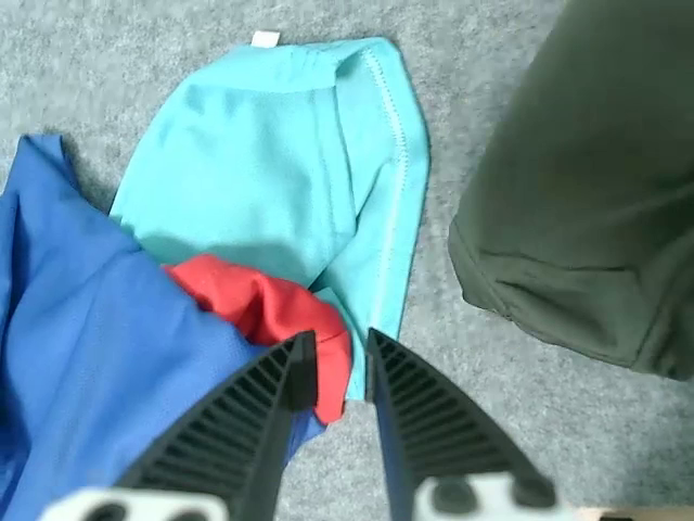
1. Guess how far the point at 509,48 is from the lens. (in cm)
Depth: 20.7cm.
2. Can you tell how far the point at 634,268 is from the camera, in cm?
Close to 20.1cm.
3. What distance separates the point at 634,268 from the point at 509,48, in cm?
approx 10.4cm
4. Please identify which of the point at 399,89 and the point at 189,429 is nearest the camera.
the point at 189,429
5. Could you figure out which of the point at 132,84 and the point at 629,314 is farther away?
The point at 132,84 is the more distant one.
6. What's the depth of the point at 586,219 in this frame, in cm?
Maybe 20.3cm.
